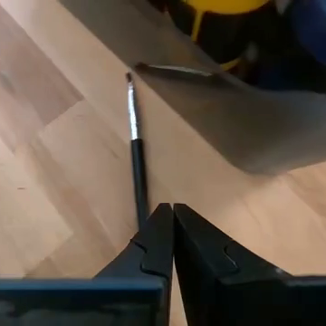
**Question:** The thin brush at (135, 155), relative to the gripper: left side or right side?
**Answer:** left

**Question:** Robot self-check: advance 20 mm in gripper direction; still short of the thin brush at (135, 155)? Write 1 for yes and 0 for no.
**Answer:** 1

